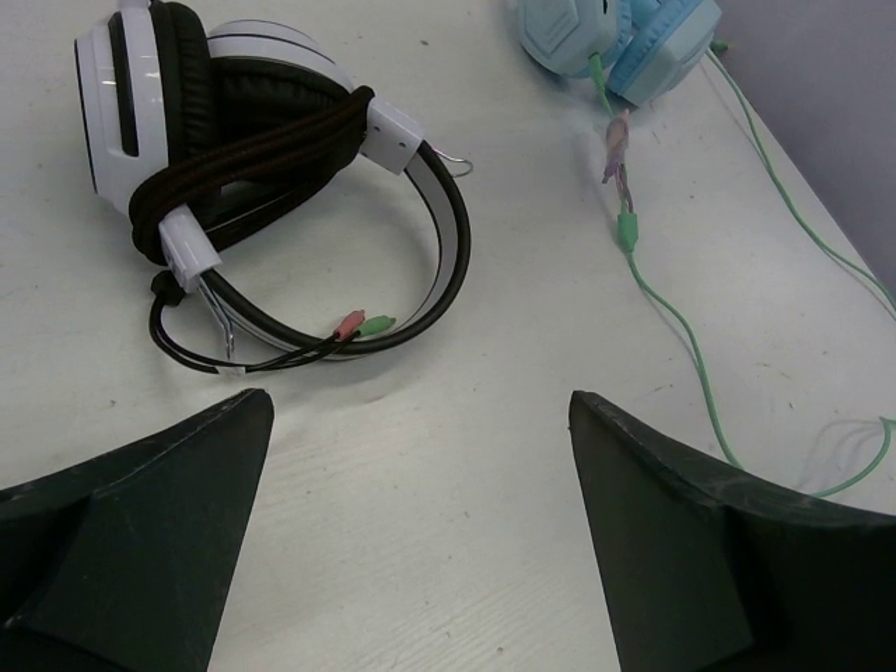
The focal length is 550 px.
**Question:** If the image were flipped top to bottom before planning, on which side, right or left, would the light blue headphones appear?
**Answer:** right

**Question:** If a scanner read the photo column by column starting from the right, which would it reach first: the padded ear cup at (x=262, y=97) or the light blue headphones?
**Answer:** the light blue headphones

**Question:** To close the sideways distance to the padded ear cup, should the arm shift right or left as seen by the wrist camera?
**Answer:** left

